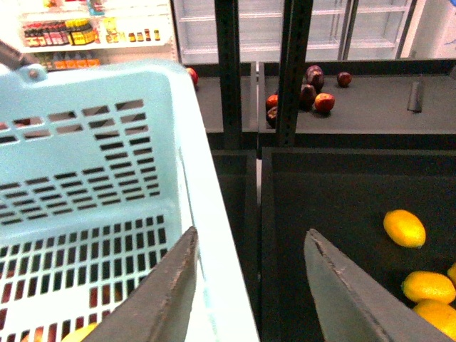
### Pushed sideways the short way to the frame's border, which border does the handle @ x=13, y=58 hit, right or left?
left

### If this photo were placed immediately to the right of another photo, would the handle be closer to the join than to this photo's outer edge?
yes

